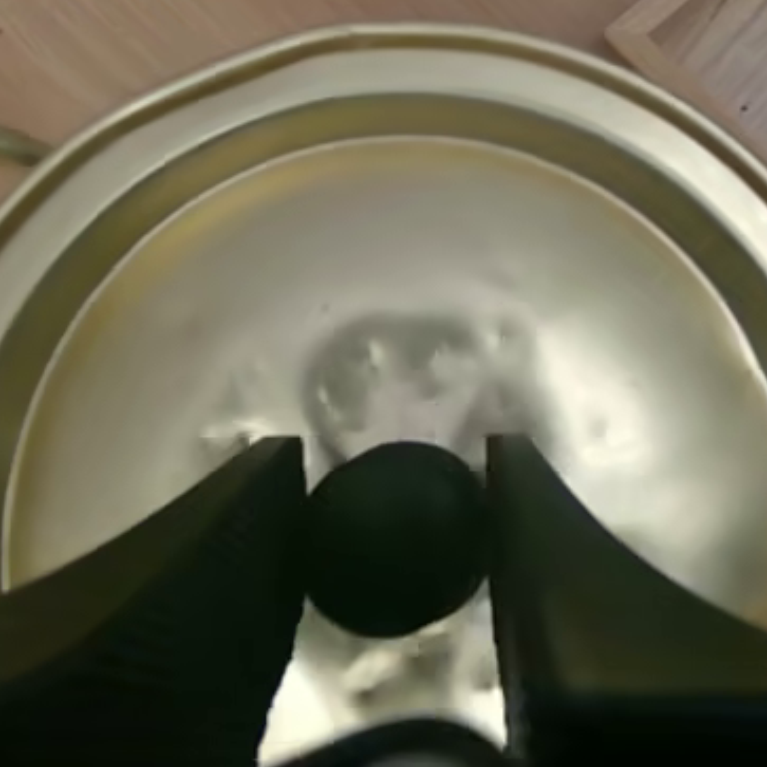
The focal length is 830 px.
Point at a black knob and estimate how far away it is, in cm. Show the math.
Pixel: (394, 539)
Edge pixels: (396, 442), (396, 639)
Size in pixels = 639 − 442 = 197 px
Physical size ≈ 2.7 cm
Depth = focal length × physical size / size in pixels = 830 × 2.7 / 197 = 11.4 cm
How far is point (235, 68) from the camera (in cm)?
14.4
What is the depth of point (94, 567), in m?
0.078
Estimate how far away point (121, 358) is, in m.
0.141
